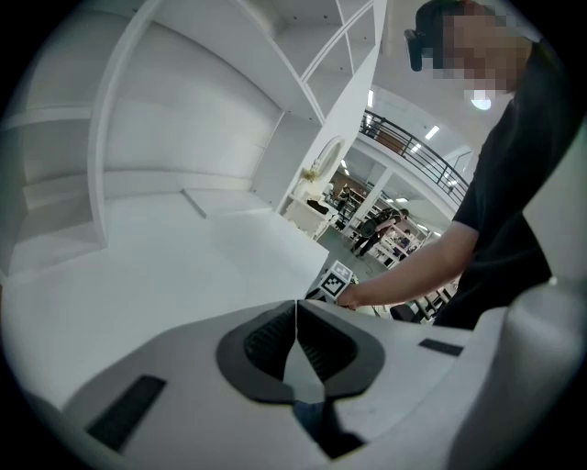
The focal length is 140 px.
measured depth of the spot at pixel (308, 352) = 8.8cm
front-most of the spot at pixel (383, 201), the spot at pixel (333, 119) = The spot at pixel (333, 119)
true distance the spot at pixel (308, 352) to the spot at pixel (333, 119) = 151.7cm
the spot at pixel (202, 245) z distance from camera = 32.4cm
less depth (the spot at pixel (291, 116) vs the spot at pixel (186, 223)) = The spot at pixel (186, 223)
range to the spot at pixel (401, 271) = 30.2cm
the spot at pixel (383, 201) distance from the spot at pixel (401, 271) = 464.3cm
